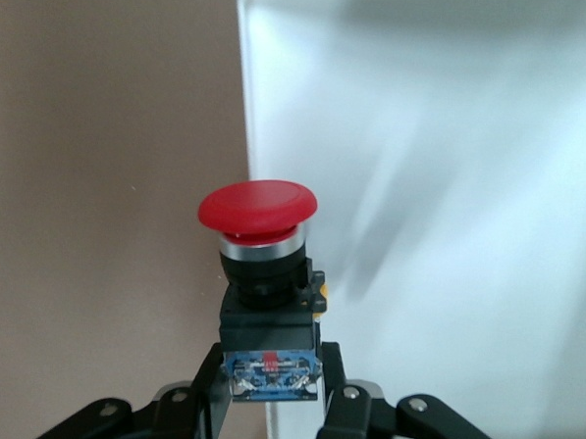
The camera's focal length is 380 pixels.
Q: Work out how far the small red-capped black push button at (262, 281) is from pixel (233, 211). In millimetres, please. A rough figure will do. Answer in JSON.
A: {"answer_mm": 26}
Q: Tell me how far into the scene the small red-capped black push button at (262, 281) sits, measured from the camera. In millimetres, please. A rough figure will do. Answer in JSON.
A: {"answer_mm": 128}
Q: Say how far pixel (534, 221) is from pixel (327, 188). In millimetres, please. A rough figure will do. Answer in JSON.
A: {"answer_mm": 130}
